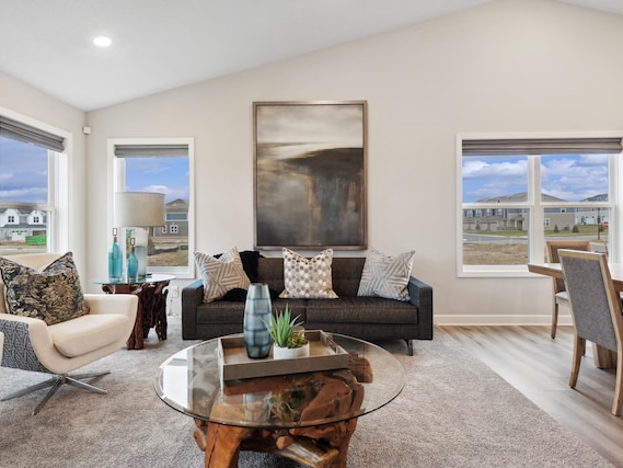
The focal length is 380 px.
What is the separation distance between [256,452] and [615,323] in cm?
203

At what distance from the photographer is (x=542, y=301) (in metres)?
4.14

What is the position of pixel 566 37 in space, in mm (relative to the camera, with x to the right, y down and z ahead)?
(2680, -2062, 4065)

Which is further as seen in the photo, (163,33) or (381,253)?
(381,253)

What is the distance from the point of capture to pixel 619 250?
4160 mm

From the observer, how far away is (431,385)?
2.53 metres

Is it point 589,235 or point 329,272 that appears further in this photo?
point 589,235

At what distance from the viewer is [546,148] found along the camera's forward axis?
4.11m

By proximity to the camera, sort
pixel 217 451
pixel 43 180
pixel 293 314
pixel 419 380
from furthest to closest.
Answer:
pixel 43 180 → pixel 293 314 → pixel 419 380 → pixel 217 451

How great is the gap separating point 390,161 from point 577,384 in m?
2.51

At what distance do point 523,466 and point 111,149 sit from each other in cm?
439

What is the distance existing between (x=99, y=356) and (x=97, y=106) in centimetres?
290

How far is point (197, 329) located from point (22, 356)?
1230mm

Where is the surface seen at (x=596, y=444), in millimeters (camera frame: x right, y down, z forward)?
(1376, 1019, 1875)

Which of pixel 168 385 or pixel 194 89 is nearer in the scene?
pixel 168 385

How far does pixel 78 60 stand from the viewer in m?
3.12

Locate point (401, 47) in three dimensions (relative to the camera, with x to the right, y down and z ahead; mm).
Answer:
(957, -1992, 4079)

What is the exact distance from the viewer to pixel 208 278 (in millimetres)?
3249

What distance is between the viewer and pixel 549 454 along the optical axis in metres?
1.77

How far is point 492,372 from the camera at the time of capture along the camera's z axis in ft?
9.10

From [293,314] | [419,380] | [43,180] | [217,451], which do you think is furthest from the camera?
[43,180]

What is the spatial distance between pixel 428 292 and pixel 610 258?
2.54m

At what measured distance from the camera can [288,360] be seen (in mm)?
1601
